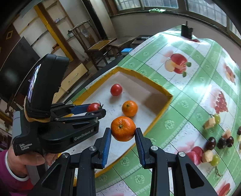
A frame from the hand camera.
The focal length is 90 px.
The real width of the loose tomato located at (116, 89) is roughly 3 centimetres.
